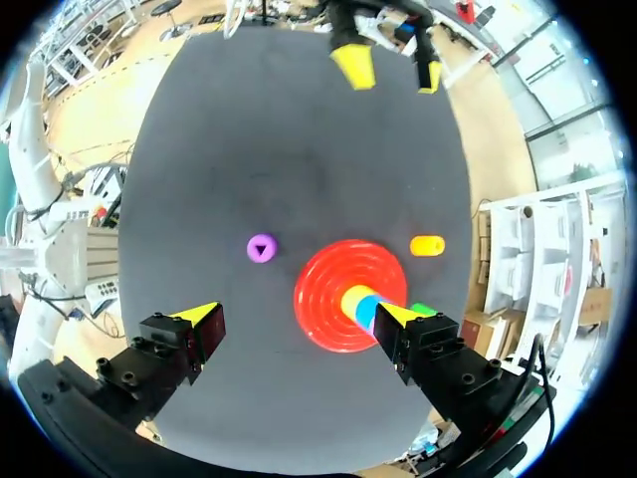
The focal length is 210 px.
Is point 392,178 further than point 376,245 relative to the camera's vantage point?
Yes

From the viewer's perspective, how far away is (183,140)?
27.8 centimetres

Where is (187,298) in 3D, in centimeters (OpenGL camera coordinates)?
(-18.2, -10.0, -27.4)

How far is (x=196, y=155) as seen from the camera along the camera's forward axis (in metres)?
0.281

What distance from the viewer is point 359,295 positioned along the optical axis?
24.7 centimetres

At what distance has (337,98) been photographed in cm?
30.6

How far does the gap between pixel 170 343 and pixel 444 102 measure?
566mm

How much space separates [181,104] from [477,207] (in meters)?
1.764

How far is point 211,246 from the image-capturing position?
0.918 feet

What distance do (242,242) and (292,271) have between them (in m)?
0.080

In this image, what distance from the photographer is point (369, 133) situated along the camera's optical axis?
12.17 inches

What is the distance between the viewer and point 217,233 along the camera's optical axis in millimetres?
281

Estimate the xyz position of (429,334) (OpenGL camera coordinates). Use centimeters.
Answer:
(4.6, -3.8, -6.2)

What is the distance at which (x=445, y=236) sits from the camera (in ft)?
1.036

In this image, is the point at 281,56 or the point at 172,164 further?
the point at 281,56

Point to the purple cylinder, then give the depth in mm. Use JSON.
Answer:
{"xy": [260, 249], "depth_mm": 239}

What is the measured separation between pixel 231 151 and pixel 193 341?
280 mm
